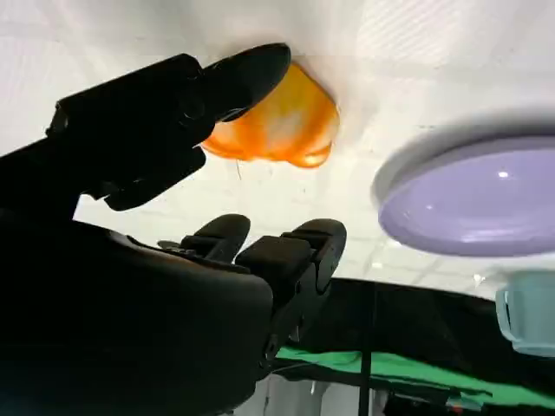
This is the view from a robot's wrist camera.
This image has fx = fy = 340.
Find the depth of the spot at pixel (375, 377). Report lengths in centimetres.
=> 107.0 centimeters
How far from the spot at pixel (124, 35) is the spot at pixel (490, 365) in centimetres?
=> 104.0 centimeters
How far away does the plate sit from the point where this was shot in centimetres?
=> 33.9 centimeters
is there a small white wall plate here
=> no
